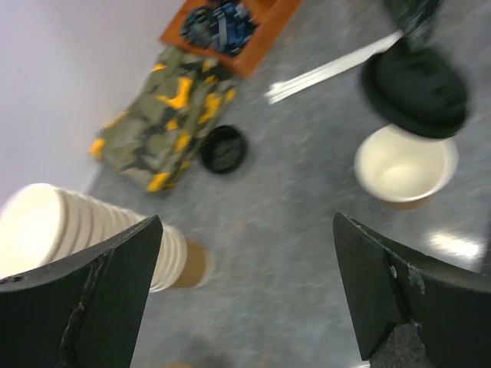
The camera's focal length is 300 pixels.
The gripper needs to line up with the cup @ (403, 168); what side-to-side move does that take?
Approximately 17 cm right.
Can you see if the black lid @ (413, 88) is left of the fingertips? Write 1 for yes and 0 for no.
0
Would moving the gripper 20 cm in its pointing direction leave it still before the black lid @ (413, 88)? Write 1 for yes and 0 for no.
0
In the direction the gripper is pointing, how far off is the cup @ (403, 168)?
About 15 cm along the axis.
